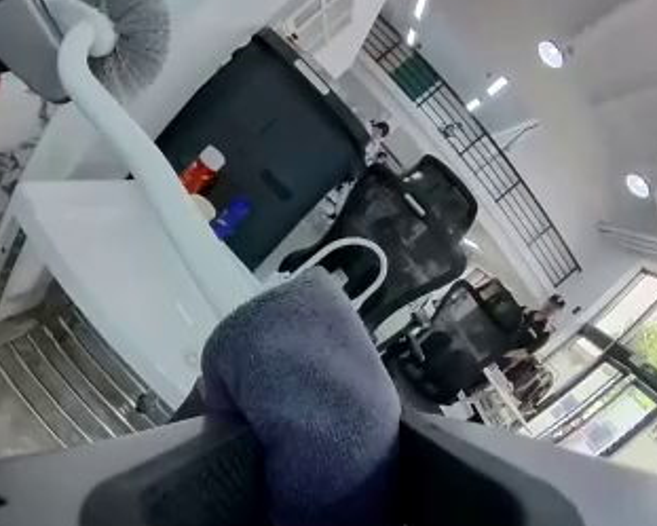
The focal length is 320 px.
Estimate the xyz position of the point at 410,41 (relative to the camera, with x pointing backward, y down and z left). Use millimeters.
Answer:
(-4323, -3489, -1290)

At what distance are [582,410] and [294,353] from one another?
5.149 m

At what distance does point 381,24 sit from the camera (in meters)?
4.228

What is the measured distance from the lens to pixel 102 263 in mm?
502

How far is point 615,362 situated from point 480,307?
3.899 m

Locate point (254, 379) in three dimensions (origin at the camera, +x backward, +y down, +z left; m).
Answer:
(-0.090, 0.034, 0.022)

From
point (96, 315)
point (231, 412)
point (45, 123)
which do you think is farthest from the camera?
point (45, 123)

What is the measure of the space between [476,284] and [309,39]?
2068mm

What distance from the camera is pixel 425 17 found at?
13.681ft

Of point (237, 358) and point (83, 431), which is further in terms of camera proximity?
point (83, 431)

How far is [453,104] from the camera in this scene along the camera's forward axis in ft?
15.304

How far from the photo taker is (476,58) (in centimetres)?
428.5

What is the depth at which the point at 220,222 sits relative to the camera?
77.0 centimetres

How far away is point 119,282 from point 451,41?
565.7 cm

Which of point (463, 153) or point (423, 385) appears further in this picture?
point (463, 153)

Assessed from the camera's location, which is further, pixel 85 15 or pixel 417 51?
pixel 417 51

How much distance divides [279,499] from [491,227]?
5.812 m

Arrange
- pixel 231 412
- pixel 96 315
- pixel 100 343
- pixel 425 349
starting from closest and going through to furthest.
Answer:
1. pixel 231 412
2. pixel 96 315
3. pixel 100 343
4. pixel 425 349

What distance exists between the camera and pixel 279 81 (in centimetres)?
82.3

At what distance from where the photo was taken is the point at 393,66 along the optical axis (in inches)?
171.67

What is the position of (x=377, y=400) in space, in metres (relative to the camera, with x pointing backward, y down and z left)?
(-0.093, 0.042, -0.015)

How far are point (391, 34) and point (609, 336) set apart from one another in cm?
569.6

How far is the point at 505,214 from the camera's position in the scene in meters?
5.060
